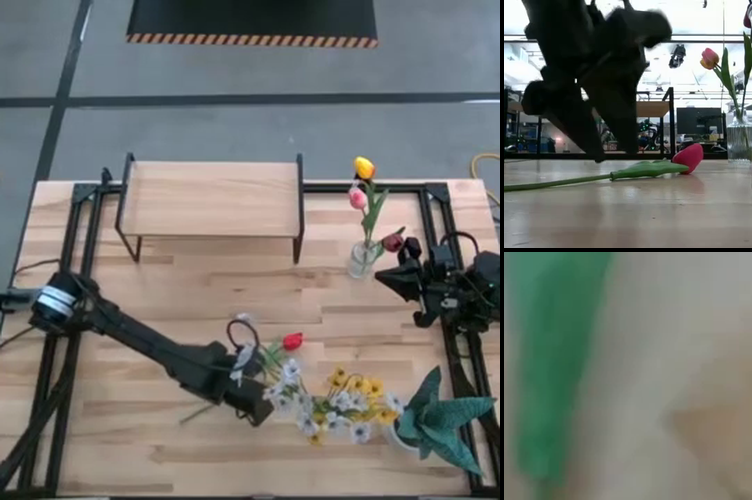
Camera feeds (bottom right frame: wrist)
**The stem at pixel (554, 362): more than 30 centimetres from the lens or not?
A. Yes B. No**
B.

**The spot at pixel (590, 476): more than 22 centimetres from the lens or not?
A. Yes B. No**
B.

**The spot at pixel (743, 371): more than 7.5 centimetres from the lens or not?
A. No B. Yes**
B.

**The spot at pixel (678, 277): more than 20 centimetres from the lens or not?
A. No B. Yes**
A.

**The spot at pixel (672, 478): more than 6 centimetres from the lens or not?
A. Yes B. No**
A.

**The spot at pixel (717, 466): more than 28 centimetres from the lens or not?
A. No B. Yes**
A.

